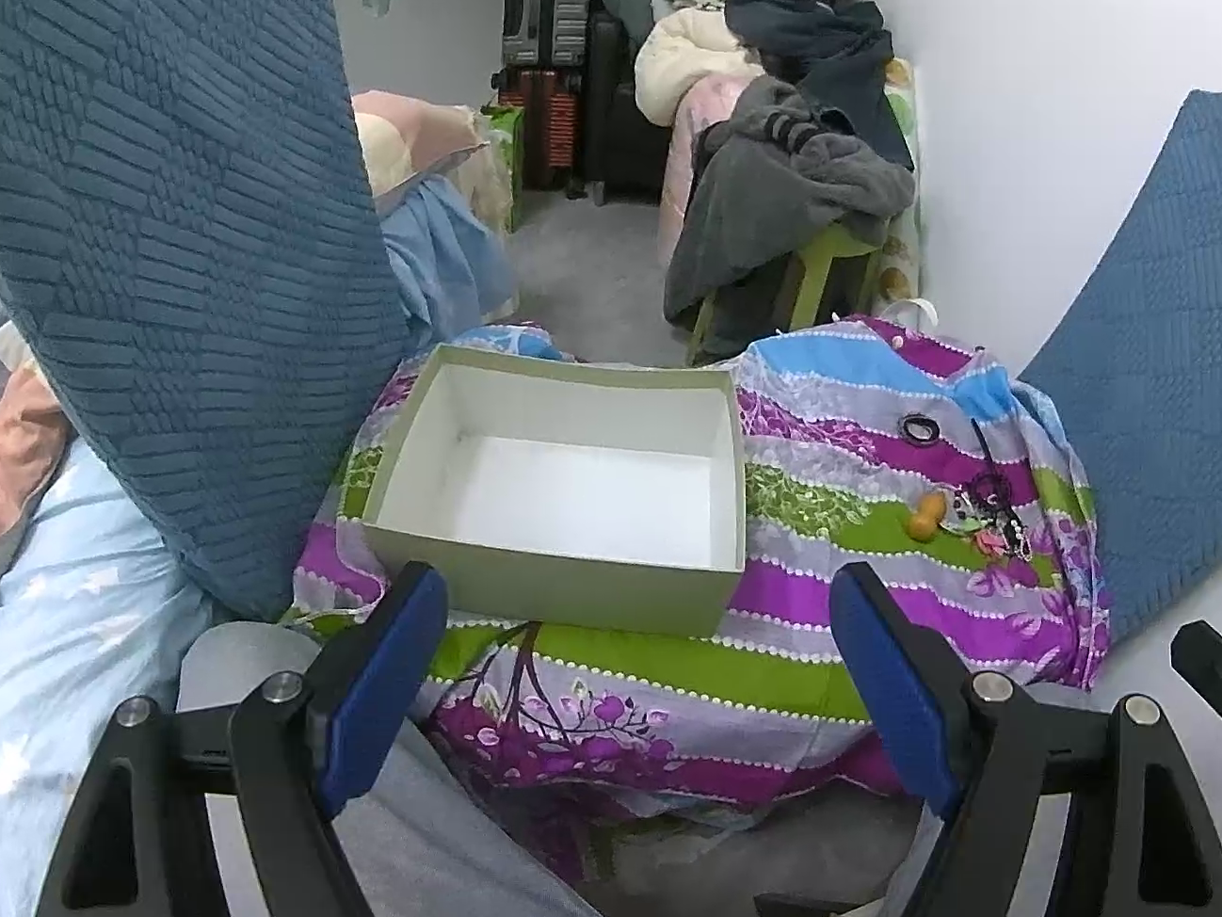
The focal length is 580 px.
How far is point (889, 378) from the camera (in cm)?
61.9
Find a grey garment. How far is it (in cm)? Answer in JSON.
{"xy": [781, 176], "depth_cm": 87.5}
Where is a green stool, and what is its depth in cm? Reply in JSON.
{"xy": [834, 244], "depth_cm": 90.3}
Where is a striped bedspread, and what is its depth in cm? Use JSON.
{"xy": [750, 715], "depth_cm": 36.8}
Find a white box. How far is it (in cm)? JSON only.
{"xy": [556, 490], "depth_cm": 49.4}
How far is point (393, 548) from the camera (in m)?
0.34
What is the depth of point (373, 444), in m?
0.41
